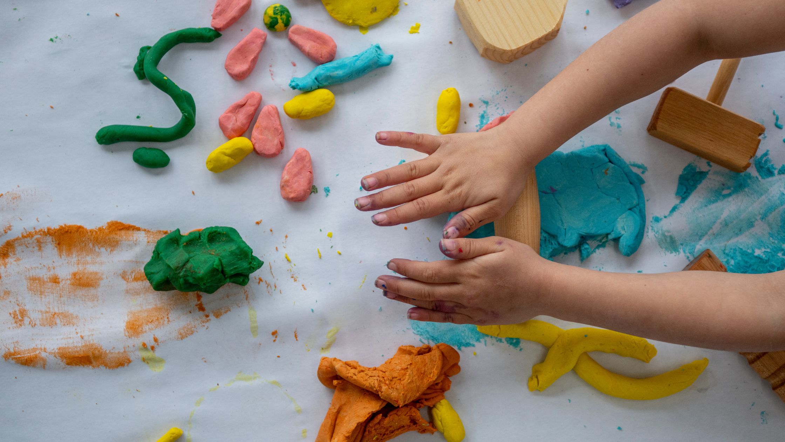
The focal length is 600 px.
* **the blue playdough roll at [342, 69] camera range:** 47.9 centimetres.
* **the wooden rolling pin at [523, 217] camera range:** 43.9 centimetres.
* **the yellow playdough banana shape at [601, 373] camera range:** 47.9 centimetres.
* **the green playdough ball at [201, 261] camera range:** 44.6 centimetres.
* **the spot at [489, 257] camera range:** 41.5 centimetres.
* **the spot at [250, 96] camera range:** 48.1 centimetres.
